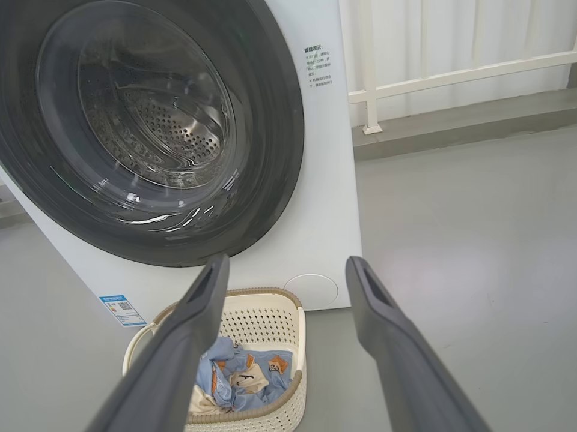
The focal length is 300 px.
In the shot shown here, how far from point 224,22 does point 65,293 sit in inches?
34.78

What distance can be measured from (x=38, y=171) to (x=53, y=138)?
56 millimetres

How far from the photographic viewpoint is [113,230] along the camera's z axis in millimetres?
463

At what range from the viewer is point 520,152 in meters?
0.972

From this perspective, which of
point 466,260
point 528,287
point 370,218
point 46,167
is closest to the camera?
point 46,167

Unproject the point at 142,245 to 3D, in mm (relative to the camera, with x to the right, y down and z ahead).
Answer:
(-241, 49, 475)

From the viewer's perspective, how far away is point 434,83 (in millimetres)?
1089

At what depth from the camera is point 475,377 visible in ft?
1.487

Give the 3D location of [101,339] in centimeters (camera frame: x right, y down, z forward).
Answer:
(-43.1, 28.5, 65.5)

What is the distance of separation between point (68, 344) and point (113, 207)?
0.440 meters

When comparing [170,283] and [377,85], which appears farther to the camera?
[377,85]

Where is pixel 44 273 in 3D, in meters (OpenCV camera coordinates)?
(-0.805, 0.190, 0.924)

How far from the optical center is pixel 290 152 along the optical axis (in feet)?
1.221

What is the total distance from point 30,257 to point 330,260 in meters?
1.157

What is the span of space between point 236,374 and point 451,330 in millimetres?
375

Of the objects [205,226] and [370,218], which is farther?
[370,218]

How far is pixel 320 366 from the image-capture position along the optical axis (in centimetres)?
51.7

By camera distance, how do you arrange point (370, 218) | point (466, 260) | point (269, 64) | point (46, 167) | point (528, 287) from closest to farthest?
1. point (269, 64)
2. point (46, 167)
3. point (528, 287)
4. point (466, 260)
5. point (370, 218)

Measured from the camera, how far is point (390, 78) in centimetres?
111.7

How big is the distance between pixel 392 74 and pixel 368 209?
578 mm

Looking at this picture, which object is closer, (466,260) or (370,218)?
(466,260)

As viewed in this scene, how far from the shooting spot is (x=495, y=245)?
66.5 cm

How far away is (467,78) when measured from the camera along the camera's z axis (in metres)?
1.072
